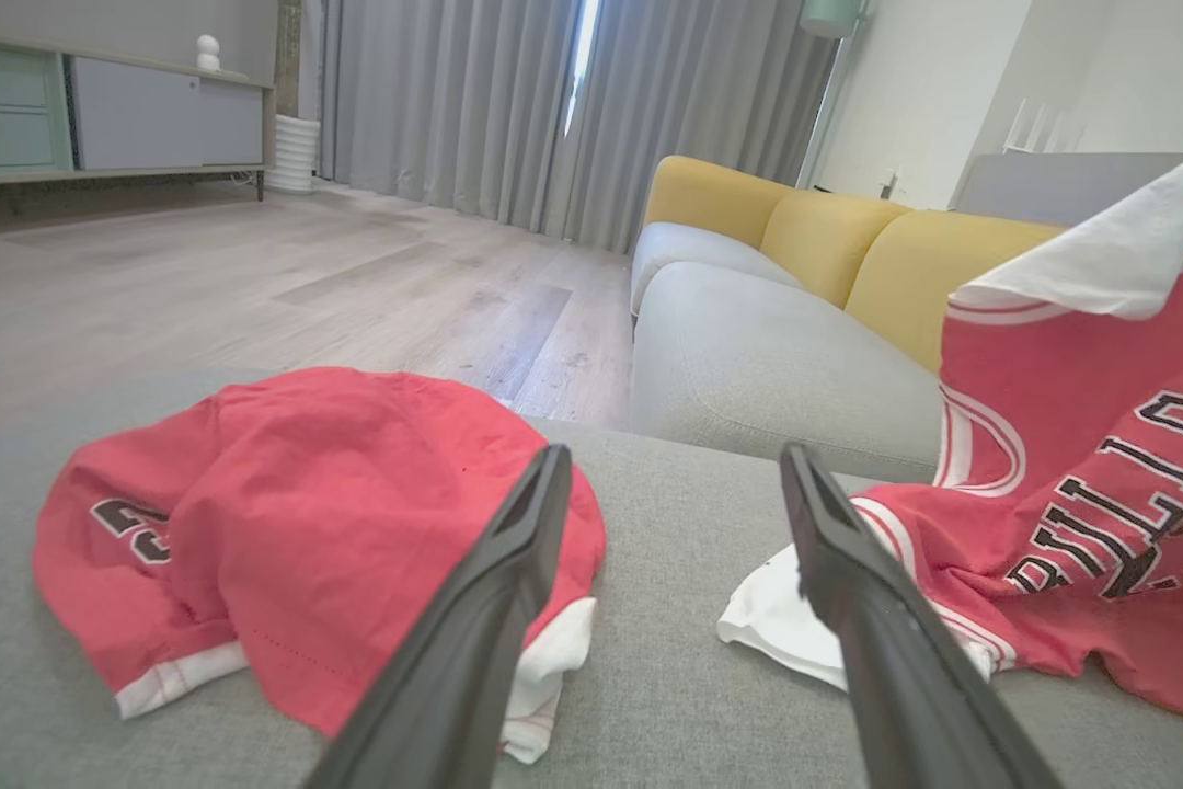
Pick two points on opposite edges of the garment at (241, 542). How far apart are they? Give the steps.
Physical span ≈ 15.7 cm
Edges: (120, 710), (364, 373)
Span in the image = √((364 - 120)² + (710 - 373)²) = 416 px
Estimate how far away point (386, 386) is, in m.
0.289
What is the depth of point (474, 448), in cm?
29.5
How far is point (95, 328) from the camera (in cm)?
104.1
